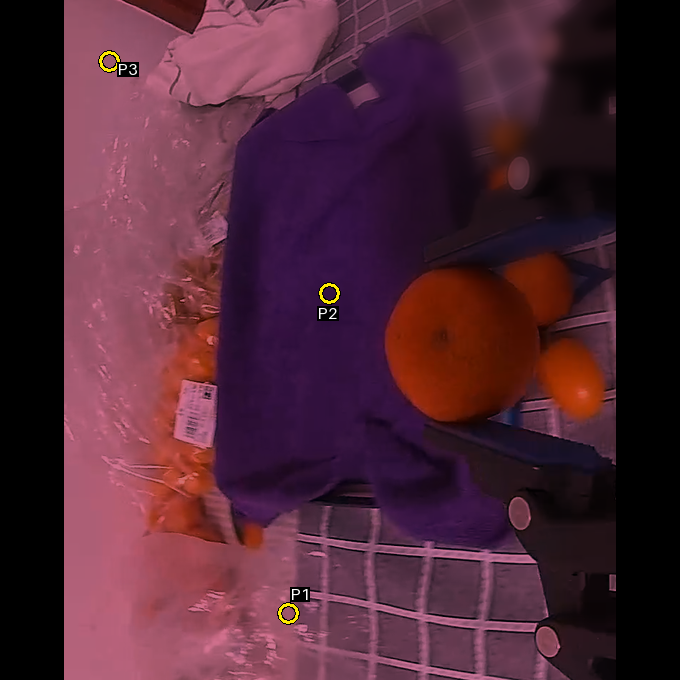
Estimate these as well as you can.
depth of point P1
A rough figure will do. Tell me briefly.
The z-distance from the camera to point P1 is 29 centimetres.
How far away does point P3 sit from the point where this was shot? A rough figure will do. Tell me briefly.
Point P3 appears at a camera distance of 48 centimetres.
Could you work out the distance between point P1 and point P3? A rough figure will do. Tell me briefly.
The vector from point P1 to point P3 has a length of 70 centimetres.
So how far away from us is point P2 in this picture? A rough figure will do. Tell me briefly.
The distance between the lens and point P2 is 33 centimetres.
